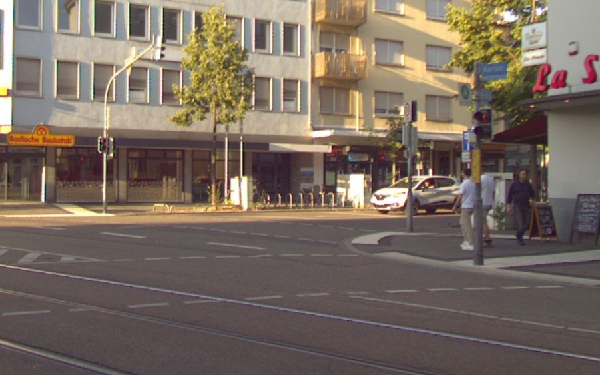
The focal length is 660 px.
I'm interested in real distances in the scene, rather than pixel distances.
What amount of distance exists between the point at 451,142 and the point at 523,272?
3030 cm

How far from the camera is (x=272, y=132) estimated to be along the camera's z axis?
36.3m

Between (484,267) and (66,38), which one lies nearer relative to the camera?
(484,267)

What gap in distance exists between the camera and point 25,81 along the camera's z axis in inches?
1135

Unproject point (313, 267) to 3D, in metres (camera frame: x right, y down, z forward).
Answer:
(0.19, 1.33, 11.79)

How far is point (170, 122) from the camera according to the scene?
29998 millimetres

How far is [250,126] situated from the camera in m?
35.6

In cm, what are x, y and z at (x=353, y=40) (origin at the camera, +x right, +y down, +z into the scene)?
(299, -830, 3945)

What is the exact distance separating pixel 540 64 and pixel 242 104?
45.3 ft

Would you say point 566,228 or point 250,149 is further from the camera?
point 250,149

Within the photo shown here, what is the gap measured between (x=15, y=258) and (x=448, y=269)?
7.76m

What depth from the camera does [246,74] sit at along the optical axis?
29.7m

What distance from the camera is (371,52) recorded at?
40.3 metres

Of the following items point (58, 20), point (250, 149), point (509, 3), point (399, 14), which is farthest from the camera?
point (399, 14)

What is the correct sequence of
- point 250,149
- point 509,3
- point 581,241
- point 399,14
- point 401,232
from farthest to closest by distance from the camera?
point 399,14 > point 250,149 > point 509,3 > point 401,232 > point 581,241

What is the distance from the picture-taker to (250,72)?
97.4 ft

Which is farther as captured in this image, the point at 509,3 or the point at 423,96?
the point at 423,96

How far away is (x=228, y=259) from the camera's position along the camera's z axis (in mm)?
12476

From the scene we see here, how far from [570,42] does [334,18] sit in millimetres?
21540

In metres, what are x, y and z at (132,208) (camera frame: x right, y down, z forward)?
(-8.10, 1.03, 31.44)

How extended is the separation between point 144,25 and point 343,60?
452 inches

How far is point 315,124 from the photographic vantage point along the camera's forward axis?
3798 centimetres

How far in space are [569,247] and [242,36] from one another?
22.8 meters
